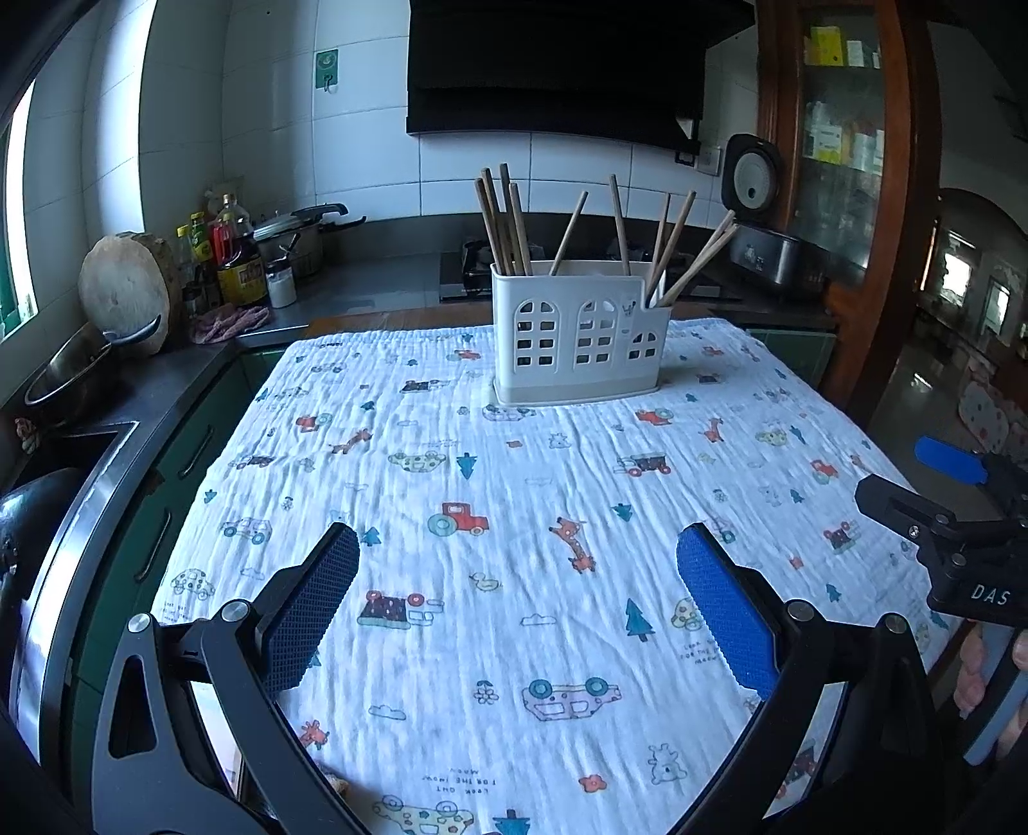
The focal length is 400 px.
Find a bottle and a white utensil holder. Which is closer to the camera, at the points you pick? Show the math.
Bottle: pixel (241, 265), depth ≈ 70.4 cm
White utensil holder: pixel (576, 334), depth ≈ 39.2 cm
Comparison: 39.2 < 70.4
Closer to the camera: white utensil holder
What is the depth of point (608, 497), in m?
0.319
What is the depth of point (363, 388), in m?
0.457
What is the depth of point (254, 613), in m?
0.063
